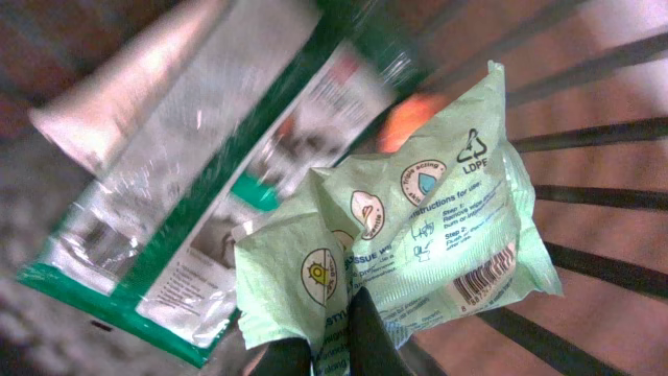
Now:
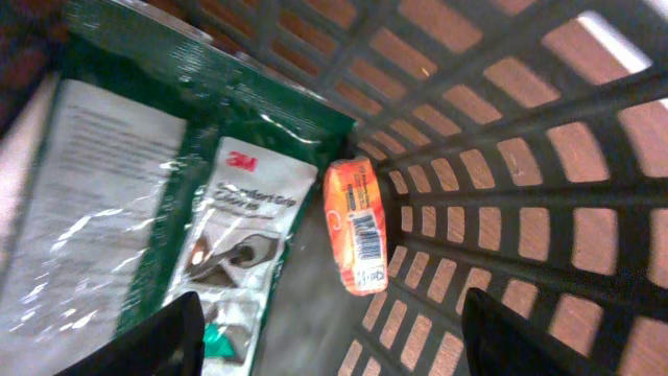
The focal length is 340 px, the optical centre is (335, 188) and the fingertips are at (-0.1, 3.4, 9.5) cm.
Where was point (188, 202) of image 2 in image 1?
[298, 81]
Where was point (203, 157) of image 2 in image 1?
[322, 49]
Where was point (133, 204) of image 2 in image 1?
[264, 64]
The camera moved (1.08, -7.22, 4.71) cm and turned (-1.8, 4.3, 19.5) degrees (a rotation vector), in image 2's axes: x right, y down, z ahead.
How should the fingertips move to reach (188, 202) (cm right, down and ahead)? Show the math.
In image 1: (298, 81)
Lens distortion: small
Corrected for the turn = (298, 81) rotated by (1.8, -4.3, -19.5) degrees = (235, 91)
Shift in y = 91 - 202 = -111 px
Pixels from centre = 91 - 188 = -97 px
Depth = (focal length · move down - pixels from centre · move ahead) / shift = (340 · (-7.22) - (-97) · 4.71) / (-111) = (-2454.8 - (-456.87)) / (-111) = -1997.93 / (-111) = 18.0 cm
Right of the camera = (x - centre x) · depth / focal length = (188 - 335) · 18.0 / 340 = -7.8 cm
Down from the camera = (y - centre y) · depth / focal length = (202 - 188) · 18.0 / 340 = 0.7 cm
Offset = (right, down, depth) - fingertips = (-7.8, 0.7, 18.0) - (-0.1, 3.4, 9.5) = (-7.7, -2.7, 8.5) cm
Between the fingers? no
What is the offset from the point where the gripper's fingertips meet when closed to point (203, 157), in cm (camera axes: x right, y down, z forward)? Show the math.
In image 1: (322, 49)
Lens distortion: small
Corrected for the turn = (322, 49) rotated by (1.8, -4.3, -19.5) degrees = (248, 52)
Shift in y = 52 - 157 = -105 px
Pixels from centre = 52 - 188 = -136 px
Depth = (focal length · move down - pixels from centre · move ahead) / shift = (340 · (-7.22) - (-136) · 4.71) / (-105) = (-2454.8 - (-640.56)) / (-105) = -1814.24 / (-105) = 17.3 cm
Right of the camera = (x - centre x) · depth / focal length = (203 - 335) · 17.3 / 340 = -6.7 cm
Down from the camera = (y - centre y) · depth / focal length = (157 - 188) · 17.3 / 340 = -1.6 cm
Offset = (right, down, depth) - fingertips = (-6.7, -1.6, 17.3) - (-0.1, 3.4, 9.5) = (-6.6, -5.0, 7.8) cm
Between the fingers? no
